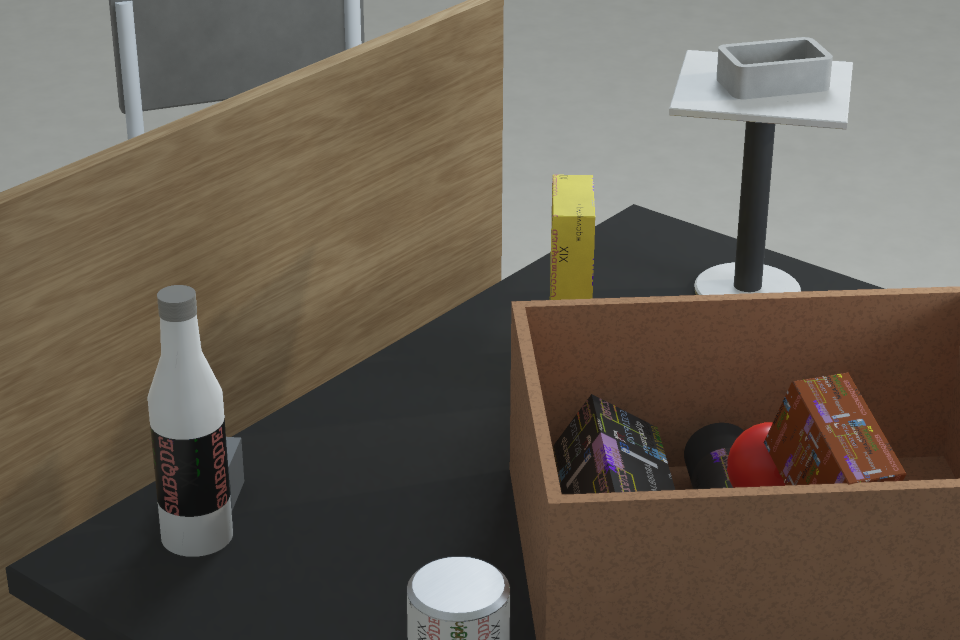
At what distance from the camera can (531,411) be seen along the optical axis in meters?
1.456

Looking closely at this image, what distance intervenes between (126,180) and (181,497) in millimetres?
395

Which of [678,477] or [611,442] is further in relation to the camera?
[678,477]

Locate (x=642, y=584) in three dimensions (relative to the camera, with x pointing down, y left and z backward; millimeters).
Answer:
(193, -118, -1388)

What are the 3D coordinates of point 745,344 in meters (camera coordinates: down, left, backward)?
(0.021, -0.228, -1.634)

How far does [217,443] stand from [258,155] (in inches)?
19.22

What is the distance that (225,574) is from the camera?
1.556 m

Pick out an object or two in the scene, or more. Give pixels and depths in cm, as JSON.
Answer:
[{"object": "box", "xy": [829, 436], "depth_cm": 139.5}, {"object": "tray", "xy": [774, 68], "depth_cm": 182.7}]

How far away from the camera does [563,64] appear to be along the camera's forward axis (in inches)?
198.36

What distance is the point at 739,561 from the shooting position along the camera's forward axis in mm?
1384

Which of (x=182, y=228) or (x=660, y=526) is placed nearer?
(x=660, y=526)

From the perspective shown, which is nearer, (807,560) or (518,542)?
(807,560)

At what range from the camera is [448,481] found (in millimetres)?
1675

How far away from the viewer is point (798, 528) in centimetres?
137.4

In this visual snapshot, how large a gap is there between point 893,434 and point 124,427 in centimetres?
76.0

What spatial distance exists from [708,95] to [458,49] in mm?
405

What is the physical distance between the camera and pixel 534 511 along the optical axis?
4.790 feet

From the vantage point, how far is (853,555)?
138.9cm
